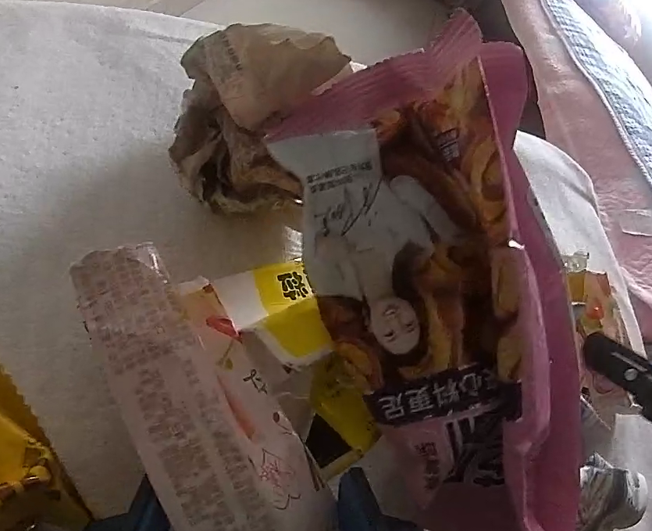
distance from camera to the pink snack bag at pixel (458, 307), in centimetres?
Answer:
11 centimetres
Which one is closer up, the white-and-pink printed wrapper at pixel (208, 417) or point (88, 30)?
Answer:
the white-and-pink printed wrapper at pixel (208, 417)
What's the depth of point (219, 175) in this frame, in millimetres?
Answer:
162 millimetres
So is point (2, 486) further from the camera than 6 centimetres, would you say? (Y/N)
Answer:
Y
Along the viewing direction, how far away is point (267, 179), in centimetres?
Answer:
15 centimetres
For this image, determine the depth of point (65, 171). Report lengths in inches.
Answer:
6 inches
